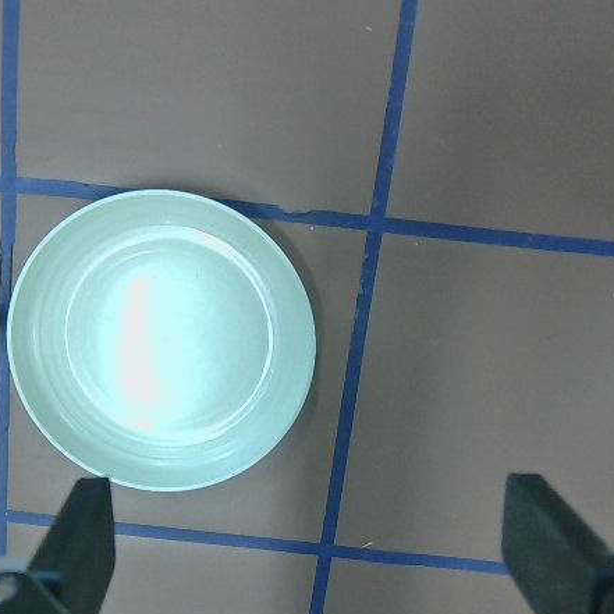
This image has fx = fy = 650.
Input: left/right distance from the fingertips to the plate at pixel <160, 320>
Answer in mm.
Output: Left by 83 millimetres
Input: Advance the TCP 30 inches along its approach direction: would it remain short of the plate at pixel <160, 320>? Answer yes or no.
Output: No
